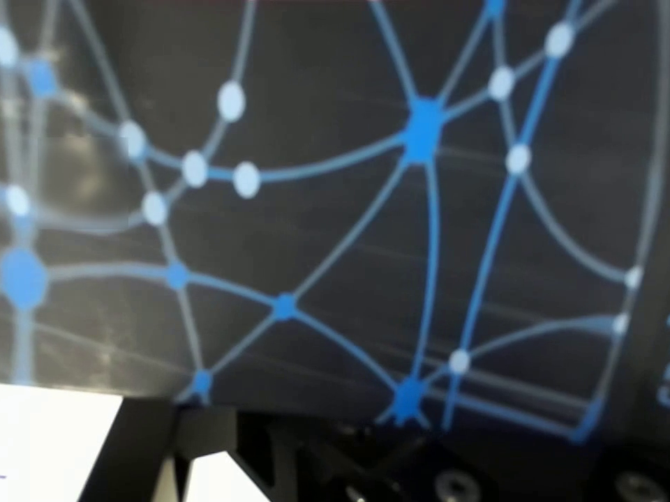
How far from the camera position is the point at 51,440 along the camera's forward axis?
0.685 feet

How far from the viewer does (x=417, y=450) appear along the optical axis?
7.9 centimetres

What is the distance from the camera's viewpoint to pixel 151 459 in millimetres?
81

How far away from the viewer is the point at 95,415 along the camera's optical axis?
20.1 cm

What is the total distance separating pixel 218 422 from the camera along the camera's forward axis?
0.099 m

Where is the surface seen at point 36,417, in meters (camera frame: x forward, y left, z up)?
(0.204, 0.129, -0.072)

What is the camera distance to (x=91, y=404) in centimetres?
20.0

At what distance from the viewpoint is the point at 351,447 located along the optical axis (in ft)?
0.264

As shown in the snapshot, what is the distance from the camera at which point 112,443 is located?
0.084m

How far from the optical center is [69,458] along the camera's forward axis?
0.694 ft
